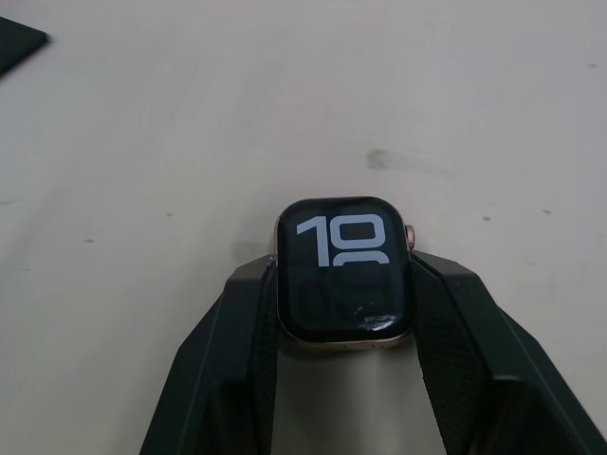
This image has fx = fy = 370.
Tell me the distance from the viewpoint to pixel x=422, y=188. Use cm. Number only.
12.0
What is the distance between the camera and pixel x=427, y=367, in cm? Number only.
8.3
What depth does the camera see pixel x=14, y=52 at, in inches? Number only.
6.4
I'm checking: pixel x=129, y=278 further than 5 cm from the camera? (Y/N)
Y
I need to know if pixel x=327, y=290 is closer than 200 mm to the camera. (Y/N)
Y
